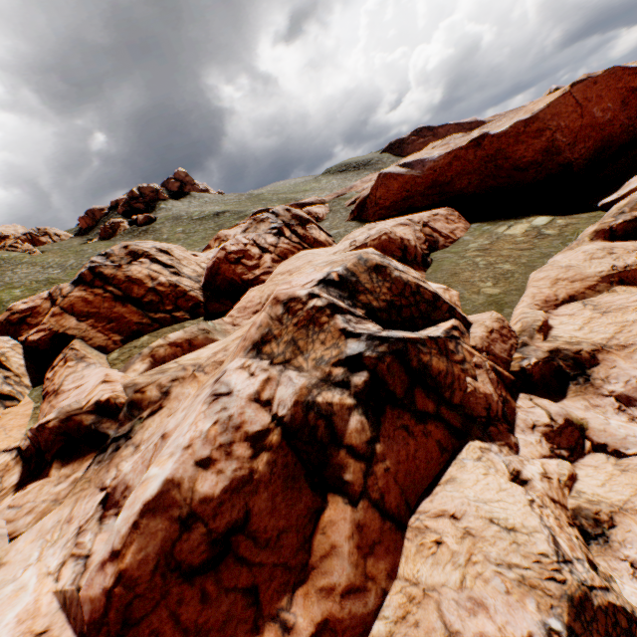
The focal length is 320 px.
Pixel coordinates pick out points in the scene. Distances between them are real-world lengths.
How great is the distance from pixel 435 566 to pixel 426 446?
2.86m

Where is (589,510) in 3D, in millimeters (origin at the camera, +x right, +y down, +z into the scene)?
(7198, 5085, 8453)

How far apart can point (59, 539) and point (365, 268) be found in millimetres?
14461

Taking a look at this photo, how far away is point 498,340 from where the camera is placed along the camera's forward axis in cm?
1288

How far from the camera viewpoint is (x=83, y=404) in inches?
612

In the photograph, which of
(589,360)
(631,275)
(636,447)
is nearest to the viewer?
(636,447)

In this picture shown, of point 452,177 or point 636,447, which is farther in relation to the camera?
point 452,177

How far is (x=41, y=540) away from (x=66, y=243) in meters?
73.3

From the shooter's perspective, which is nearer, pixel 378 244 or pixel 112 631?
pixel 112 631

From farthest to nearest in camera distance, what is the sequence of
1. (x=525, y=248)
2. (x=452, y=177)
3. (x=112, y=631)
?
1. (x=452, y=177)
2. (x=525, y=248)
3. (x=112, y=631)

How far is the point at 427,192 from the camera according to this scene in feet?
128

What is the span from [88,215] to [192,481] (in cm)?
8982

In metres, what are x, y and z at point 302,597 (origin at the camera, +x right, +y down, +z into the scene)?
(-0.36, 6.11, 6.97)

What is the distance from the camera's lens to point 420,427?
9.23m

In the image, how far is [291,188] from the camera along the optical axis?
7762cm

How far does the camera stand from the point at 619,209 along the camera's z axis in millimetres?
19703

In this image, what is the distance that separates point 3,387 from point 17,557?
1523cm

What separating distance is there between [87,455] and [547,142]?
149 ft

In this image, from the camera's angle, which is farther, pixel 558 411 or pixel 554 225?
pixel 554 225

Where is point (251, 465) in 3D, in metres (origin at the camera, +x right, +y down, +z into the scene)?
(-1.69, 3.70, 8.02)

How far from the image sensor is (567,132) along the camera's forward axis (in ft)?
106

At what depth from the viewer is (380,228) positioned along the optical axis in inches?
1015

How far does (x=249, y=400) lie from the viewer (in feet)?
29.5
